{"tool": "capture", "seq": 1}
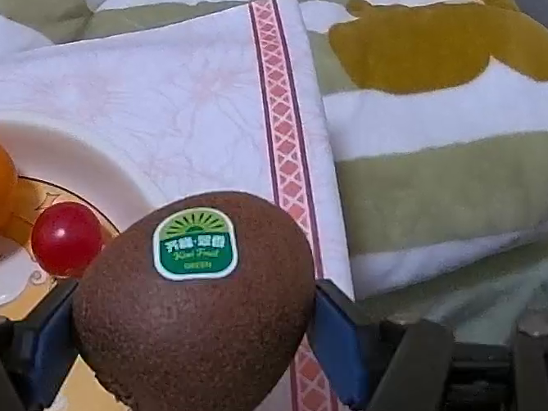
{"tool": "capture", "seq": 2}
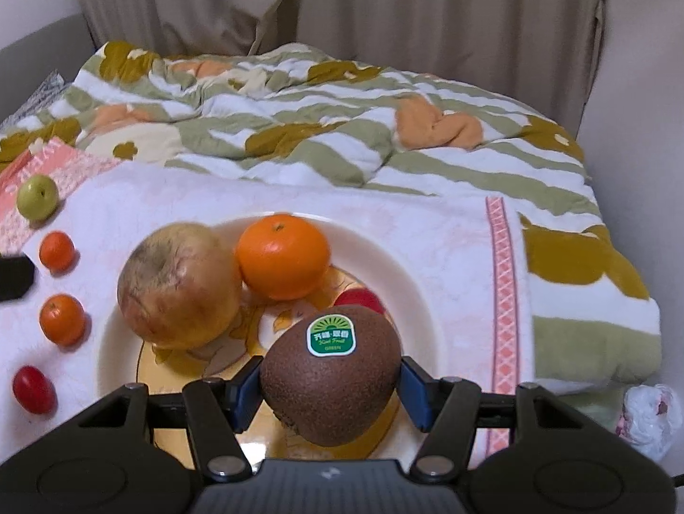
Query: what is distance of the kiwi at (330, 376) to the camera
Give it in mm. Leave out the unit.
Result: 114
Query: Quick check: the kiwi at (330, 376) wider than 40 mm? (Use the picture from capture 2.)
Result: Yes.
